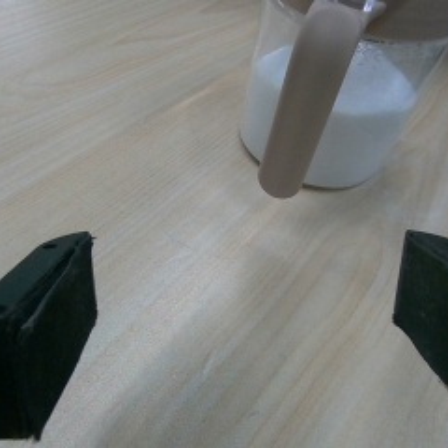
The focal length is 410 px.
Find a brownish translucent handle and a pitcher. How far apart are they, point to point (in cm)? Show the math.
Brownish translucent handle: at (331, 30), depth ≈ 11.9 cm
Pitcher: at (325, 116), depth ≈ 13.6 cm
Offset across the image ≈ 2.1 cm
Depth offset = 13.6 - 11.9 = 1.7 cm
Total distance = √(offset across the image² + depth offset²) = √(2.1² + 1.7²) = 2.7 cm
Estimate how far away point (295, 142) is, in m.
0.143
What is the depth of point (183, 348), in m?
0.140
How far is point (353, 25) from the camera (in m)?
0.118
